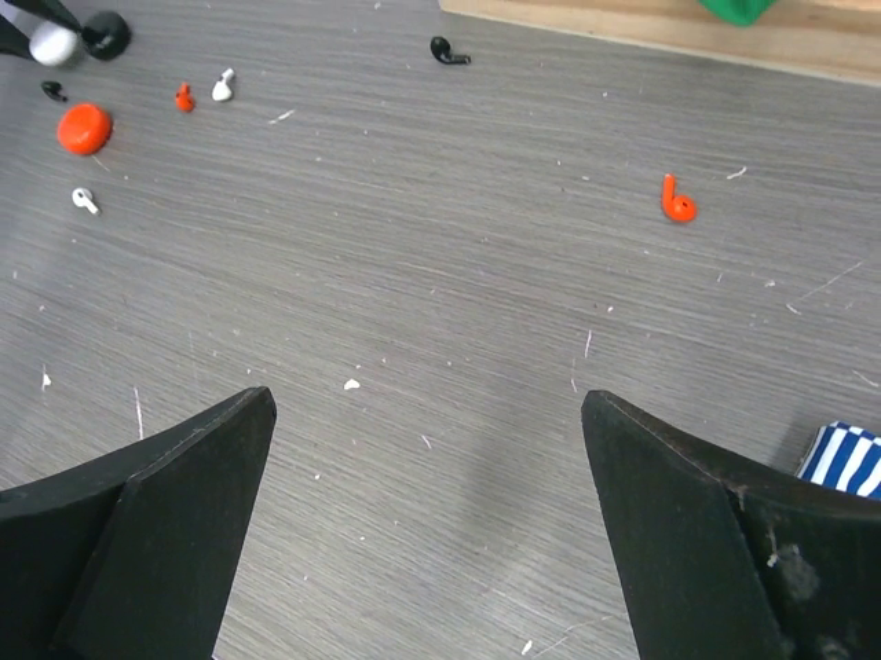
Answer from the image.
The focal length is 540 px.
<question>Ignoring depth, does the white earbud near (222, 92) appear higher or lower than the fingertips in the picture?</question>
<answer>higher</answer>
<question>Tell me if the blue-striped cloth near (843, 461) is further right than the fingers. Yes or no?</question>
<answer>yes</answer>
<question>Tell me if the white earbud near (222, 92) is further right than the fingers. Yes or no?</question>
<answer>no</answer>
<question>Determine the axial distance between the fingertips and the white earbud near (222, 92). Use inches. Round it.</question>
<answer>around 15 inches</answer>
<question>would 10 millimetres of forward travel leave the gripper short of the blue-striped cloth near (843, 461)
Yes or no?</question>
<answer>yes</answer>
